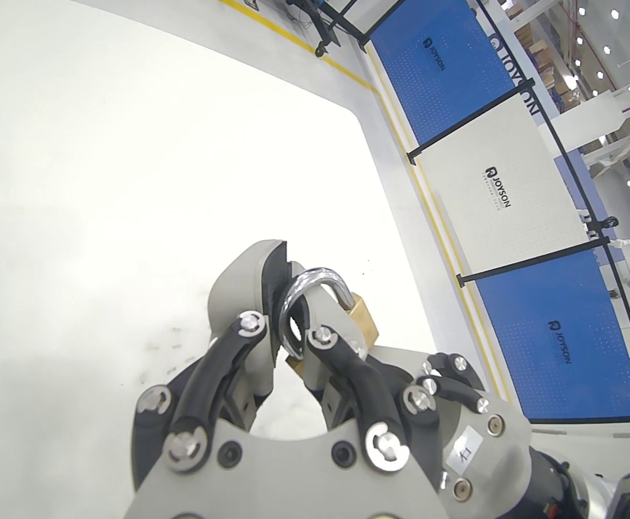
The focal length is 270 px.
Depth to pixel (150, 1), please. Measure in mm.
about 1154 mm

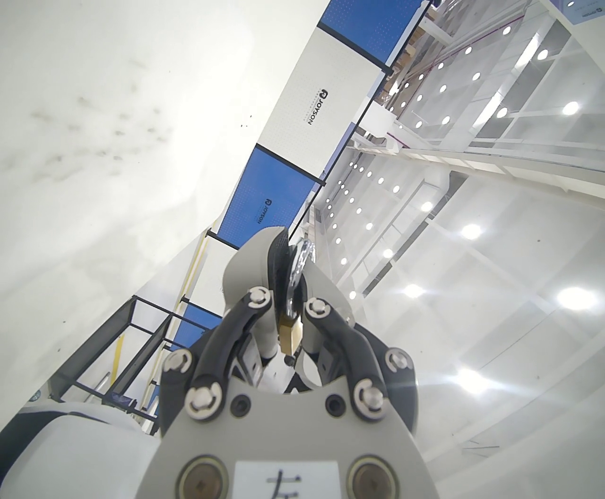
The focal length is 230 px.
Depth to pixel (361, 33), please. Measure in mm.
about 2255 mm

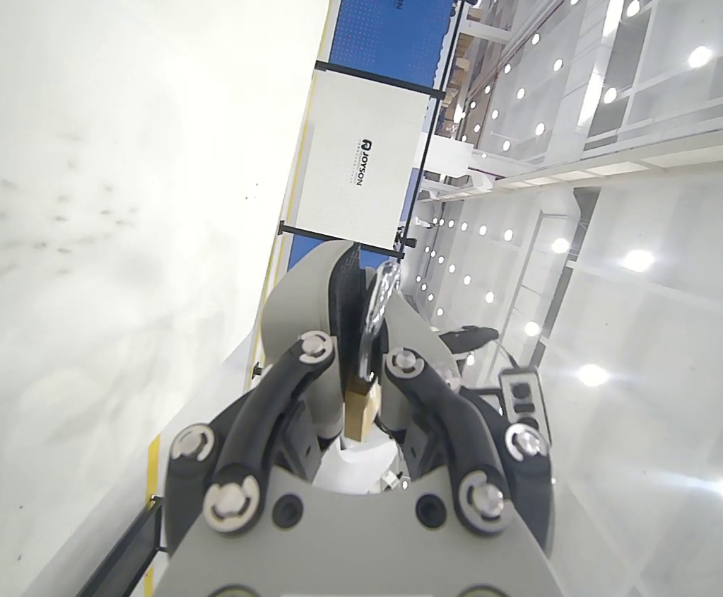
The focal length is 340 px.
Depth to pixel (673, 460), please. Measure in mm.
about 5667 mm

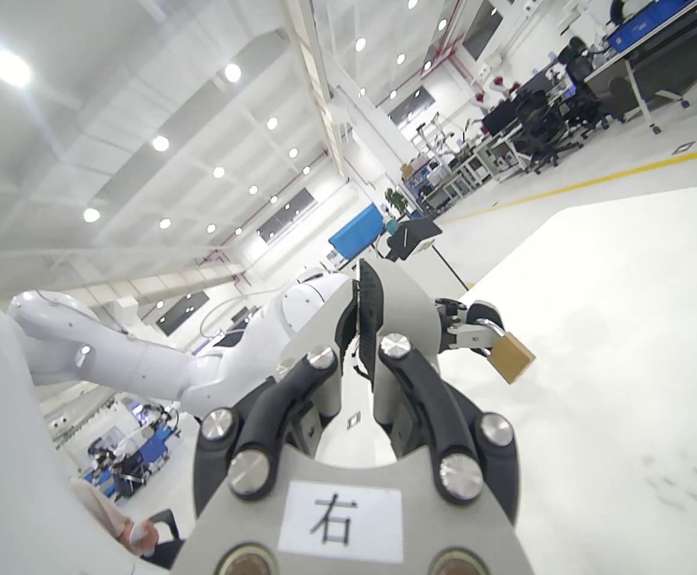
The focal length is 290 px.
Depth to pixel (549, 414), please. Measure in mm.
about 282 mm

